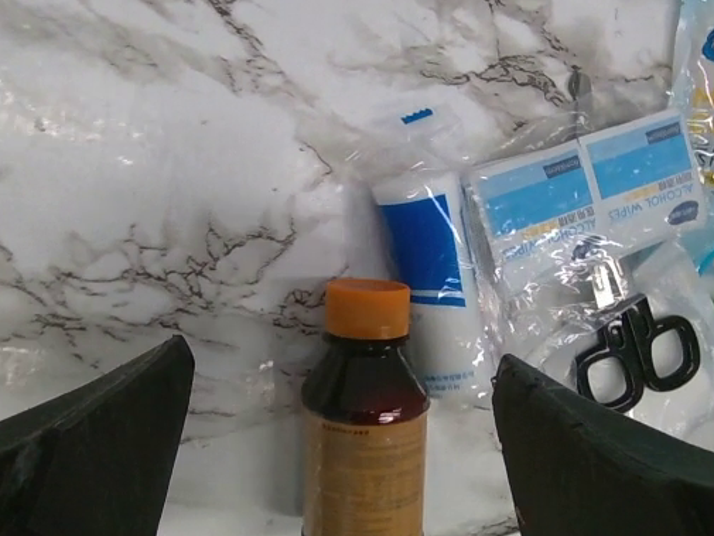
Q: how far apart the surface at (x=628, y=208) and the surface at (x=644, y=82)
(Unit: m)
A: 0.063
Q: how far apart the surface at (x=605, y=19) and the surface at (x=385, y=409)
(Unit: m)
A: 0.189
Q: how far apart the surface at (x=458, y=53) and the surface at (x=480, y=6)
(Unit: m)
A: 0.020
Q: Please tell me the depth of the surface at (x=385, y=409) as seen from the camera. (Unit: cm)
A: 17.4
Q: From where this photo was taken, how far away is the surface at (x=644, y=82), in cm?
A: 24.9
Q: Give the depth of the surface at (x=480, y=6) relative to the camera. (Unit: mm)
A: 216
